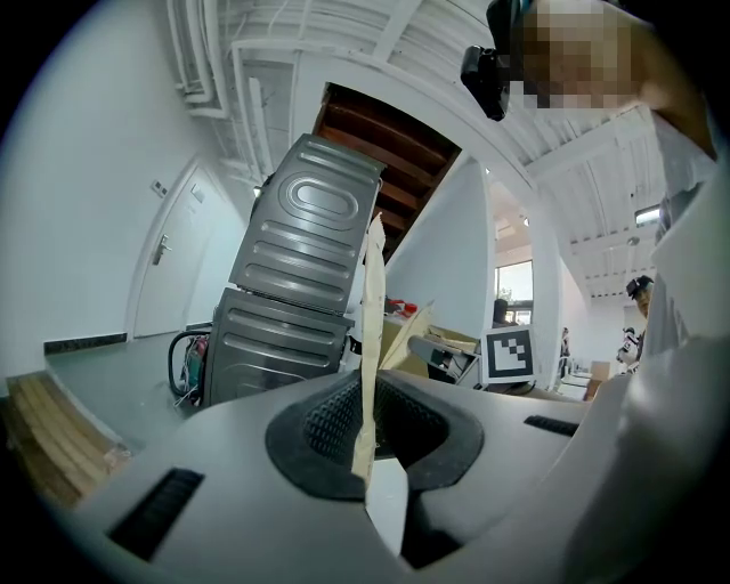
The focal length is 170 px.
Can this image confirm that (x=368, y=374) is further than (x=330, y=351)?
No

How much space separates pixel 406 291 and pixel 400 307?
101.8 centimetres

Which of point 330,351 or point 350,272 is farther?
point 350,272

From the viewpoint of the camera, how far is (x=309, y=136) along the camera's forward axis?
708 mm

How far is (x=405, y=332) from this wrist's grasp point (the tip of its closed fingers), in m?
0.205

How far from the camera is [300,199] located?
0.668 m

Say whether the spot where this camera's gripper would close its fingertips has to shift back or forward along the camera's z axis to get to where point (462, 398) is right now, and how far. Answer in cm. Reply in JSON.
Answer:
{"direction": "back", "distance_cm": 4.6}

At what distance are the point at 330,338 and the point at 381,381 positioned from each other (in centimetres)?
60.3

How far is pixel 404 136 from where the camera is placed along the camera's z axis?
1214 mm

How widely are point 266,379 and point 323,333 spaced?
0.946 ft

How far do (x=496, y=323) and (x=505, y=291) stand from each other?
11.779ft

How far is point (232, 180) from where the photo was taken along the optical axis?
2.050 meters

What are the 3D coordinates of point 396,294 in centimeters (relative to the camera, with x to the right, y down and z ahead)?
(37.1, 9.8, 209.5)

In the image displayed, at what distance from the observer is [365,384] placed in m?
0.094

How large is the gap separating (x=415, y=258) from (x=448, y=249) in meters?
0.524

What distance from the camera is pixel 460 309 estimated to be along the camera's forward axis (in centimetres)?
111.7

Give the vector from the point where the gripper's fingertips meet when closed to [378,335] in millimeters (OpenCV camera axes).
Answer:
(-1, -24, -9)

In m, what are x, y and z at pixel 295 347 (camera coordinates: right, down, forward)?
(-0.268, 0.231, 0.609)

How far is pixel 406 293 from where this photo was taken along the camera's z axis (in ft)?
6.113

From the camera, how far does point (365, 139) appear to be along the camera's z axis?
1.322 meters

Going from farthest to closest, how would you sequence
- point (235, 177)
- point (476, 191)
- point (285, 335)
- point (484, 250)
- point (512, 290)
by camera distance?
point (512, 290) → point (235, 177) → point (476, 191) → point (484, 250) → point (285, 335)

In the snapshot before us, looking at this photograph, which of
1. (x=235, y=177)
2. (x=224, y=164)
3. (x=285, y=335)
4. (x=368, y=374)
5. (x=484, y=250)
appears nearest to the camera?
(x=368, y=374)

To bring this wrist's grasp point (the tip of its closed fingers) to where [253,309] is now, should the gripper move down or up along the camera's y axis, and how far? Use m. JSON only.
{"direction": "down", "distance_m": 0.032}

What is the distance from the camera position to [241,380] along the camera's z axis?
20.59 inches

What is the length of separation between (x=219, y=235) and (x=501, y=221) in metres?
5.320

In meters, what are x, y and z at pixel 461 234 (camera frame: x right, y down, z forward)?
(0.784, -0.434, 1.283)

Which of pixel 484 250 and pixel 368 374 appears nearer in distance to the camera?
pixel 368 374
